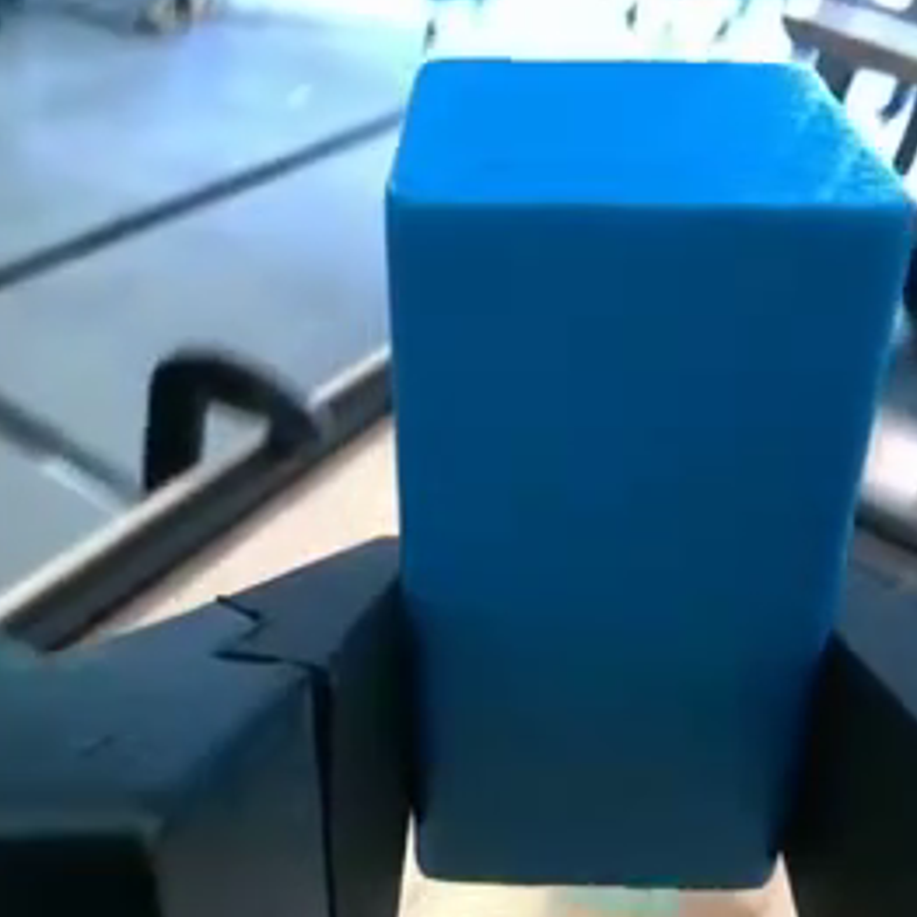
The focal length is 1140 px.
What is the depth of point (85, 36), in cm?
351.9
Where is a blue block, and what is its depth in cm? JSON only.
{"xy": [645, 208], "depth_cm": 6.7}
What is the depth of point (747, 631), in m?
0.08
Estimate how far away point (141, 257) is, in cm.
247.2
